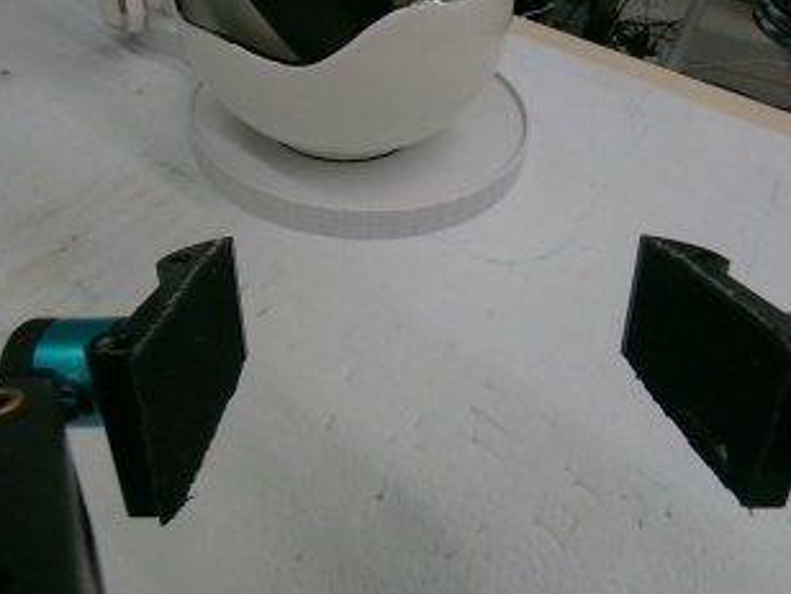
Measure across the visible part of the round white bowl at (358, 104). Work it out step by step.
True span ~ 11.0 cm
Opposite edges: (206, 84), (491, 74)
Apparent span = sqrt((491 - 206)**2 + (84 - 74)**2) = 285 px
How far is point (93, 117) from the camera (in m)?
0.276
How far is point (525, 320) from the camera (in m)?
0.211
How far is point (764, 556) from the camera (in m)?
0.159
